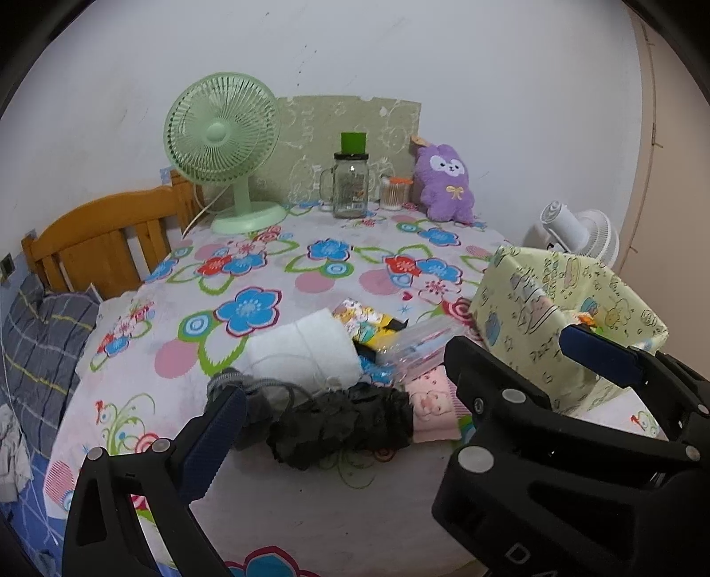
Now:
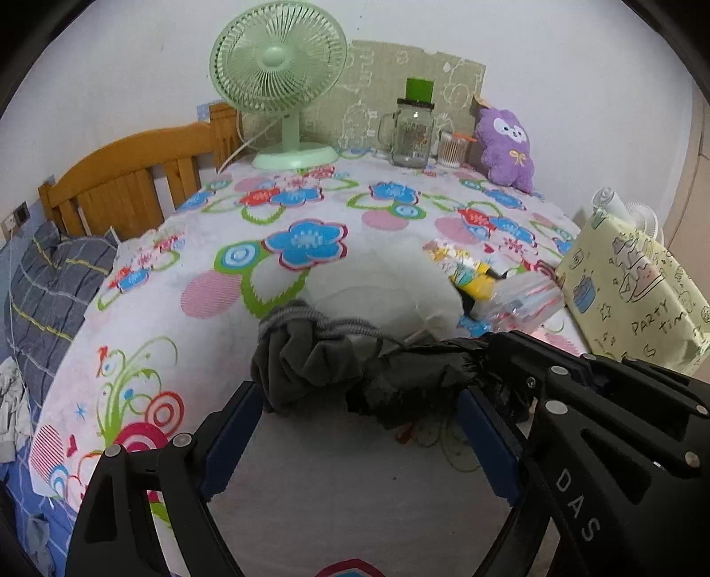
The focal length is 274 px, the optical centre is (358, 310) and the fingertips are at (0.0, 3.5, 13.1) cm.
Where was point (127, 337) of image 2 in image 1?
[116, 393]
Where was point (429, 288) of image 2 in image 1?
[330, 352]
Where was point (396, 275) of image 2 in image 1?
[306, 343]
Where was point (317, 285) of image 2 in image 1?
[251, 351]
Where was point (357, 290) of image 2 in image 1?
[276, 357]
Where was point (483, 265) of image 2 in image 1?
[386, 318]
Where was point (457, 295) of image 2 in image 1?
[354, 355]
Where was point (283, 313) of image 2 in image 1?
[220, 378]
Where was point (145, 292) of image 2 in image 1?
[127, 356]
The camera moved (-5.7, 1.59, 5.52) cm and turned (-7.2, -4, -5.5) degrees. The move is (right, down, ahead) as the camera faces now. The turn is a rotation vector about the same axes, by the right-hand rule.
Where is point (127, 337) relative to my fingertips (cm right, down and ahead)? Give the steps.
Match in image 1: (116, 393)
Lens distortion: too large to triangulate
Depth by eye ≈ 16.1 cm
Right of the camera ≈ -18.6 cm
Down from the camera ≈ 2.1 cm
From the fingertips = (right, down, depth) − fingertips = (-18.6, 2.1, 16.1) − (0.0, 3.5, 13.1) = (-18.6, -1.4, 3.0) cm
Between the fingers? no
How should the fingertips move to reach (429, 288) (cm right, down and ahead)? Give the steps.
Match in image 1: (330, 352)
Lens distortion: small
Corrected for the turn = (330, 352) rotated by (7.2, 4, 5.5) degrees = (347, 315)
Shift in x = 347 − 429 = -82 px
Pixels from centre = 347 − 358 = -11 px
Depth = (focal length × move right − pixels from centre × move ahead) ÷ shift = (274 × (-5.7) − (-11) × 5.52) ÷ (-82) = (-1561.8 − (-60.72)) ÷ (-82) = -1501.08 ÷ (-82) = 18.3 cm
Right of the camera ≈ 4.9 cm
Down from the camera ≈ -1.5 cm
From the fingertips = (right, down, depth) − fingertips = (4.9, -1.5, 18.3) − (0.0, 3.5, 13.1) = (4.9, -5.0, 5.2) cm
Between the fingers? no
